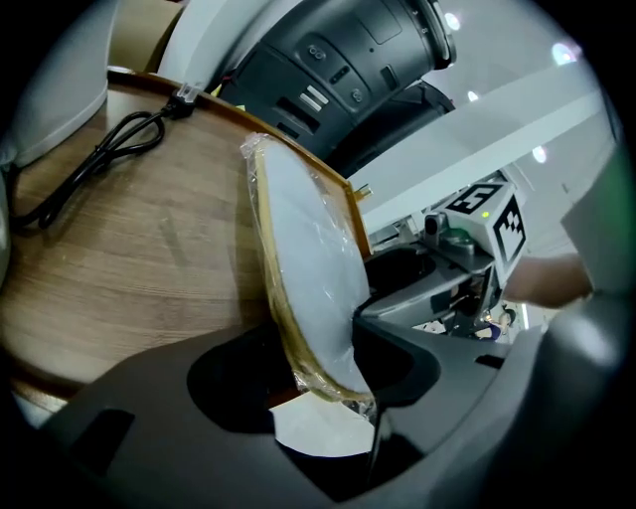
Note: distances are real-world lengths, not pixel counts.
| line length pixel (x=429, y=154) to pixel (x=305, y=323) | 69 cm |
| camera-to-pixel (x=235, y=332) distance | 9 cm |
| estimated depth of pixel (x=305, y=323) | 9 cm |
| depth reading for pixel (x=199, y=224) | 10 cm |
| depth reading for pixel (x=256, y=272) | 12 cm |
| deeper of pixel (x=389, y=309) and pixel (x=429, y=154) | pixel (x=429, y=154) |
